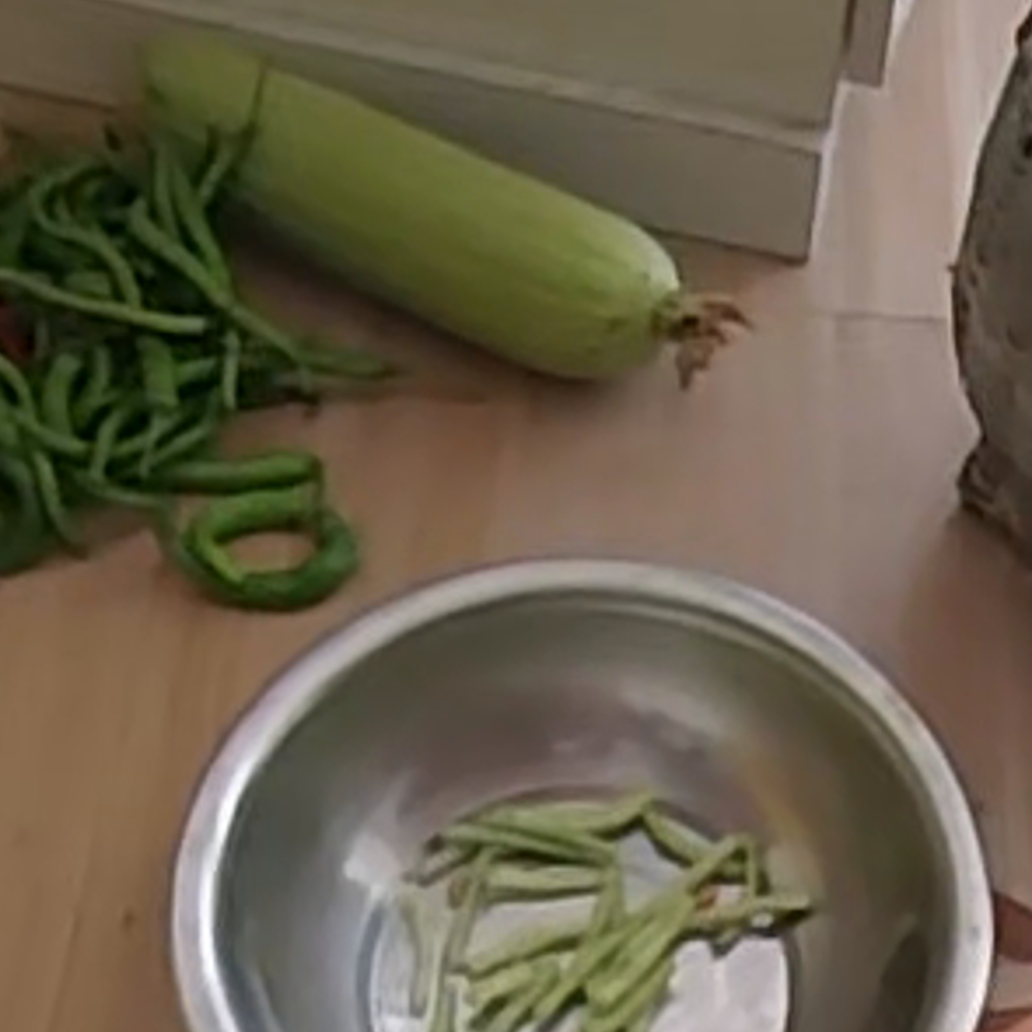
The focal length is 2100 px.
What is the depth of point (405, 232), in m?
0.955
